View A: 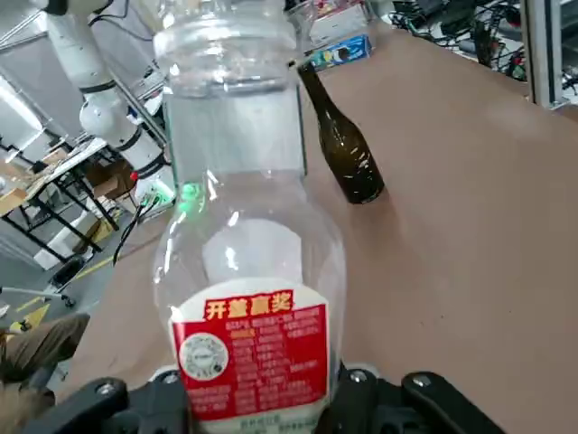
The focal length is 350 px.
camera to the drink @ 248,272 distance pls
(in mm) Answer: 95 mm.
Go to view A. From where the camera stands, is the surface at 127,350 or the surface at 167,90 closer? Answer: The surface at 167,90.
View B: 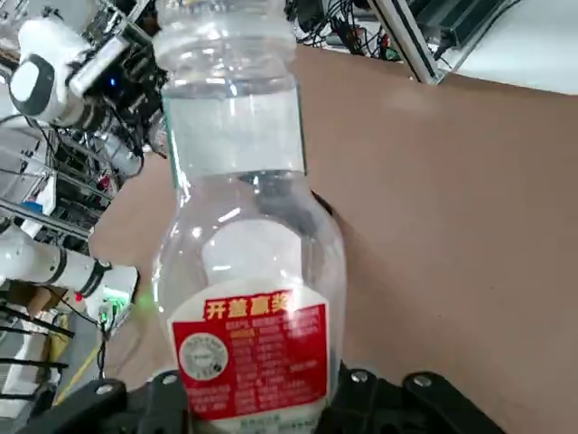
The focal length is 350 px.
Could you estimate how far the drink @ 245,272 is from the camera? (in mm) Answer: 94 mm.
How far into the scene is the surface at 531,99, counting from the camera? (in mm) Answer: 570 mm.
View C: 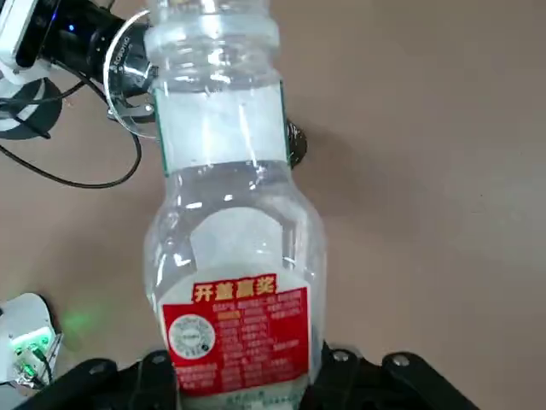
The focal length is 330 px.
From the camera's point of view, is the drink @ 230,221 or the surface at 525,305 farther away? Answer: The surface at 525,305.
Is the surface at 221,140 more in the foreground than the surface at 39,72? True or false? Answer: True.
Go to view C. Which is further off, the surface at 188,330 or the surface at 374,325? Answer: The surface at 374,325.
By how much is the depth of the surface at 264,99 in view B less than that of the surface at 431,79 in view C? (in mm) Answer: 445 mm.
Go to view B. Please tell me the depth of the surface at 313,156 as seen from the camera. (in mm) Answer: 866 mm.
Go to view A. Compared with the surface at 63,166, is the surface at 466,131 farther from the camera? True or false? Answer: False.
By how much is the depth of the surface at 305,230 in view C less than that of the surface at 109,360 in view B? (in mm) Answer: 972 mm.
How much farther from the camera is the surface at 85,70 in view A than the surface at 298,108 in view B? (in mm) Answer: 820 mm.
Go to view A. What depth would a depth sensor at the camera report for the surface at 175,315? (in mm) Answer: 90 mm.
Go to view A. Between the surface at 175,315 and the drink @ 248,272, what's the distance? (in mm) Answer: 22 mm.
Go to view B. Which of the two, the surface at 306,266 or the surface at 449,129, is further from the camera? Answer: The surface at 449,129.
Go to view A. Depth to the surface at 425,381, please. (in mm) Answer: 94 mm.
